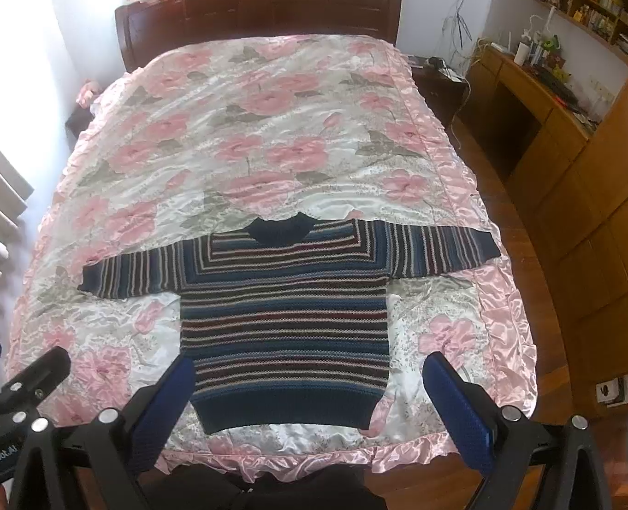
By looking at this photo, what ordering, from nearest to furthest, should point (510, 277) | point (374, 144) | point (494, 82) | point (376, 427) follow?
point (376, 427), point (510, 277), point (374, 144), point (494, 82)

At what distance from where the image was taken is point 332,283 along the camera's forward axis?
71.4 cm

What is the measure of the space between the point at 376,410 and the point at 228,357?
1.202ft

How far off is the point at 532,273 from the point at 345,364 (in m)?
1.44

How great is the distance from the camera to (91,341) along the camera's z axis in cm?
59.6

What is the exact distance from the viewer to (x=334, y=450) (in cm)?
52.2

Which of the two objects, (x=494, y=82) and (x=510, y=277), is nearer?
(x=510, y=277)

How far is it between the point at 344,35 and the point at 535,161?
4.440ft

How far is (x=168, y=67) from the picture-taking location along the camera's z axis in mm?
1136

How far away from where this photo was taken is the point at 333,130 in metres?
1.03

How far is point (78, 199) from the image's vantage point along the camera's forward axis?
83.2cm

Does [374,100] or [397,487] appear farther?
[374,100]

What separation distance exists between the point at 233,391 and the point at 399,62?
5.574 ft

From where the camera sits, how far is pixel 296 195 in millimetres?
878

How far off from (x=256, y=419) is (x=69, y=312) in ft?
2.20

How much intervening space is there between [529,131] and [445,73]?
0.68 m

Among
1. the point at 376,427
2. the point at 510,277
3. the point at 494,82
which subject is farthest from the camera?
the point at 494,82

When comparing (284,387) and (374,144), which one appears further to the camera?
(374,144)

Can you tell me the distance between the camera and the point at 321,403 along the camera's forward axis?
0.57 meters

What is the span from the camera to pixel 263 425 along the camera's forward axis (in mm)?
544

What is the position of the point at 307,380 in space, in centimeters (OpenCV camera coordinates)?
(-1.3, 28.0, 59.4)

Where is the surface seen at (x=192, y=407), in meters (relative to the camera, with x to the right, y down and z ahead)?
(-0.284, 0.354, 0.549)

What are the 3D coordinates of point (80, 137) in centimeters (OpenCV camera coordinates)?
(-118.5, -63.9, 99.7)
